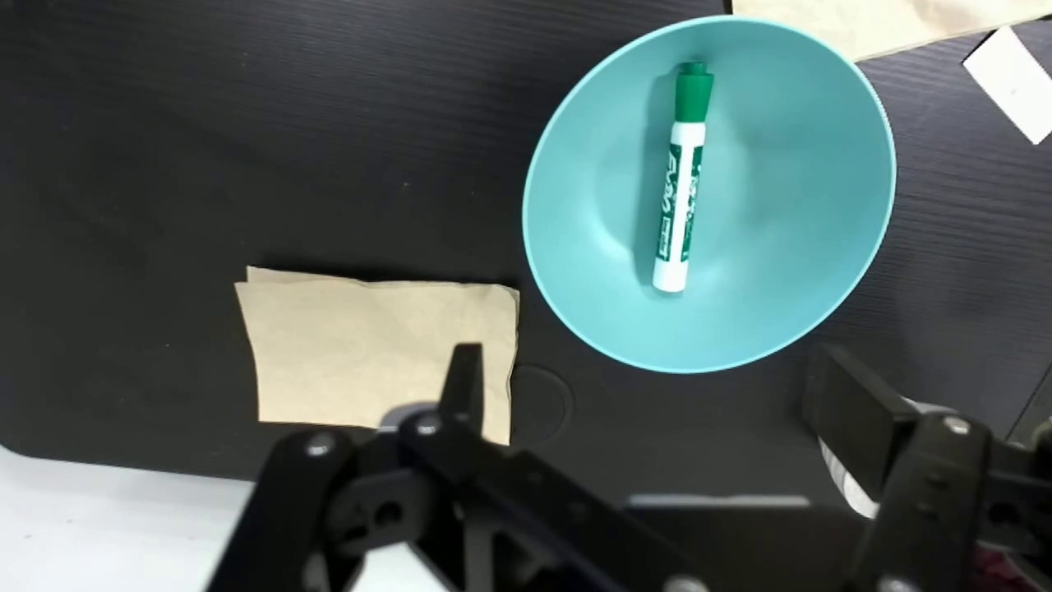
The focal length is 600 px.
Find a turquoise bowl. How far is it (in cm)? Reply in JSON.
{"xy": [798, 161], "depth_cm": 32.0}
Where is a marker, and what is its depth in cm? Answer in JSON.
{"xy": [695, 79], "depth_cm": 28.4}
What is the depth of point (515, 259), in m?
0.354
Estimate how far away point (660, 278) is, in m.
0.334
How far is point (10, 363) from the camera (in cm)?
37.0
